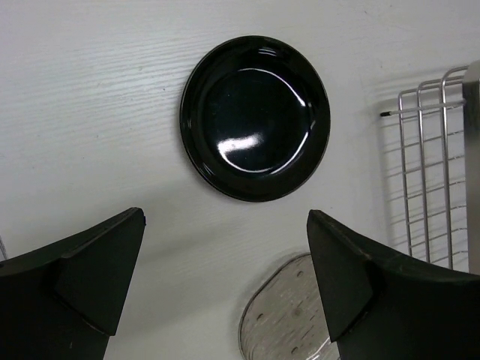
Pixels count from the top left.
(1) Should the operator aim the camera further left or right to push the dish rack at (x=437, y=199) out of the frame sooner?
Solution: left
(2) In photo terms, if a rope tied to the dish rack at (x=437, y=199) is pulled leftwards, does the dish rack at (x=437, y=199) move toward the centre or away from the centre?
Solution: toward the centre
